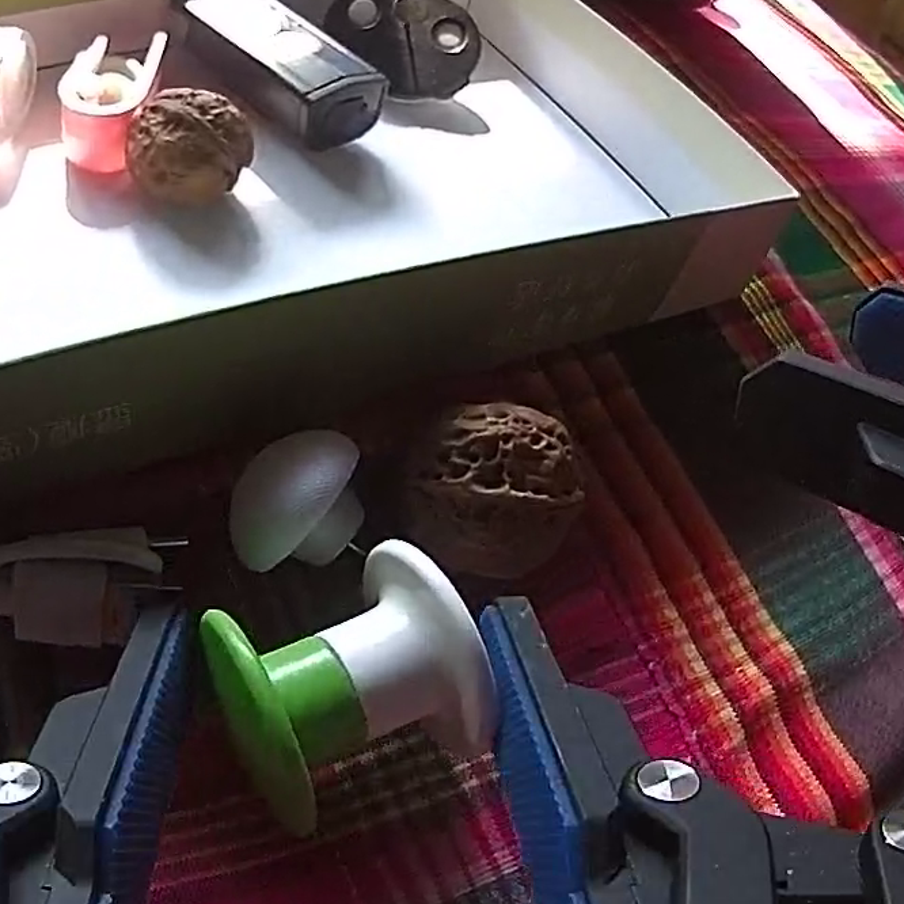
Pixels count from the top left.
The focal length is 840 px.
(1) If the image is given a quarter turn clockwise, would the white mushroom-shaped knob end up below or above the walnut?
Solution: above
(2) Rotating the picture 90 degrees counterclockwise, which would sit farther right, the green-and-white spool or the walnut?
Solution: the green-and-white spool
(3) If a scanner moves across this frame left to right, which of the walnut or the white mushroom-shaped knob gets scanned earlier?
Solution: the white mushroom-shaped knob
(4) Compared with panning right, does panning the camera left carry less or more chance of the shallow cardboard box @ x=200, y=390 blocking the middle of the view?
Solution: more
